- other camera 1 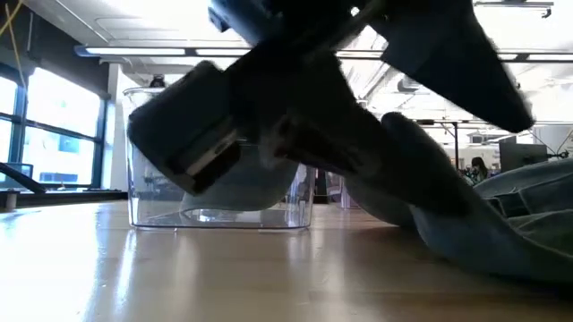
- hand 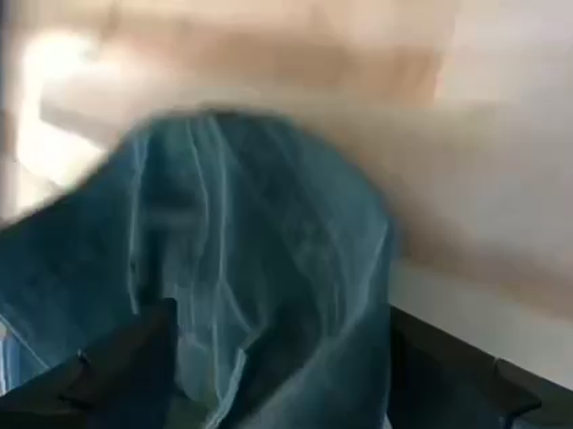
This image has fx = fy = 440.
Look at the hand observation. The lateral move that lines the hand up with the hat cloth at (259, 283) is 4 millimetres to the left.
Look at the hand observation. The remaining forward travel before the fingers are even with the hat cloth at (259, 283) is 46 millimetres.
